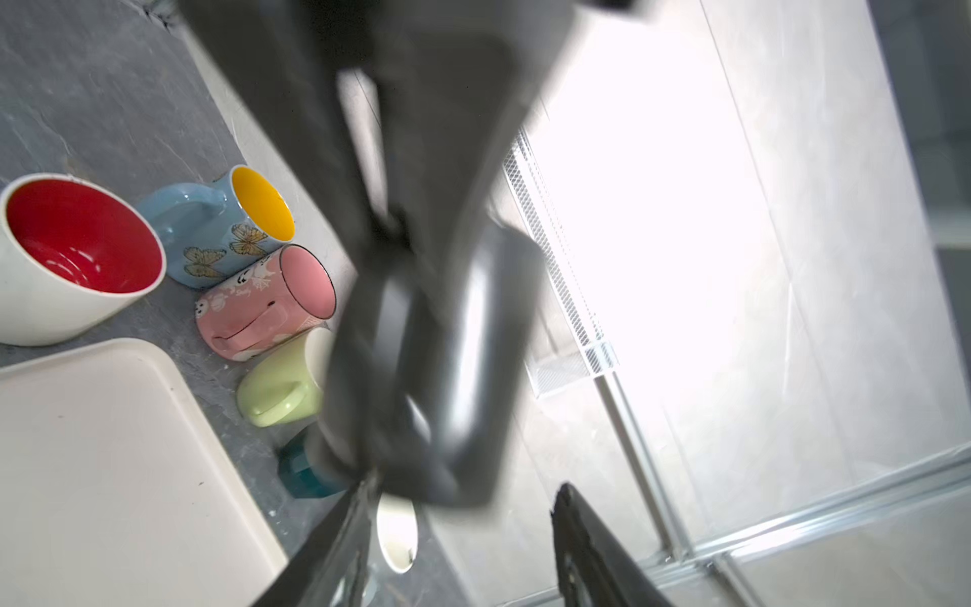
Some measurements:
quick check: the beige tray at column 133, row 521 left or right of the tool tip
Reply in plain English.
My answer: left.

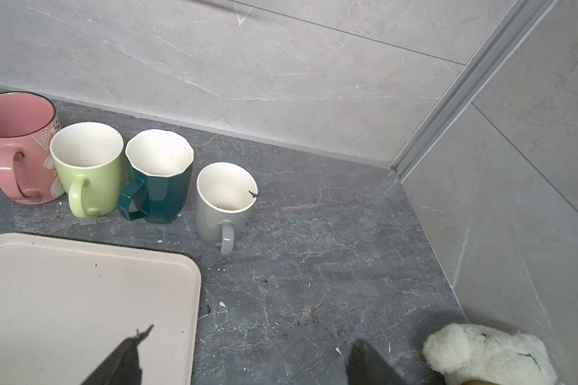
quick check: the handle at column 137, row 186 left or right of the tool tip
Reply in plain English.
My answer: left.

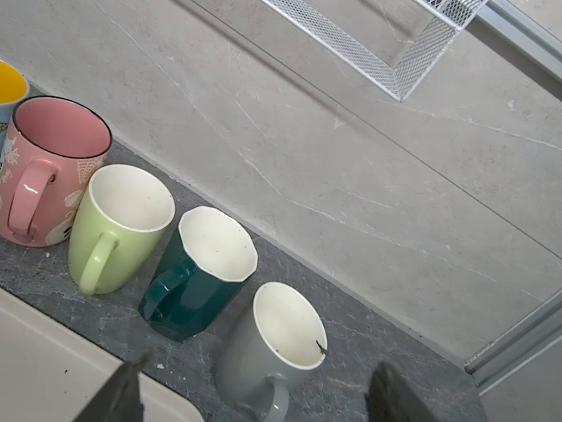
quick check: the handle at column 39, row 173 left or right of the tool tip
Reply in plain English.
My answer: left.

